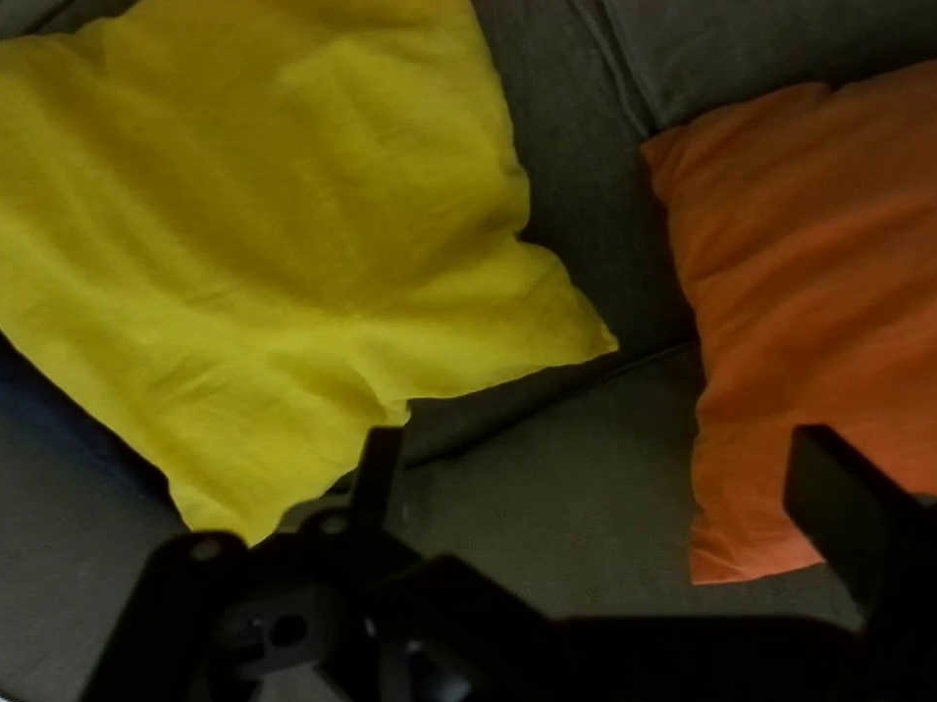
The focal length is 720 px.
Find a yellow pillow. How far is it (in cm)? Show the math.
Position in the image: (255, 234)
Endpoints: (1, 331), (508, 112)
Size in pixels = √((508 - 1)² + (331 - 112)²) = 552 px
Physical size ≈ 38.1 cm
Distance from the camera = focal length · physical size / size in pixels = 720 · 38.1 / 552 = 49.7 cm
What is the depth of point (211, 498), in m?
0.557
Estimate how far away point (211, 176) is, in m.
0.467
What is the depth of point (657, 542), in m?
0.606
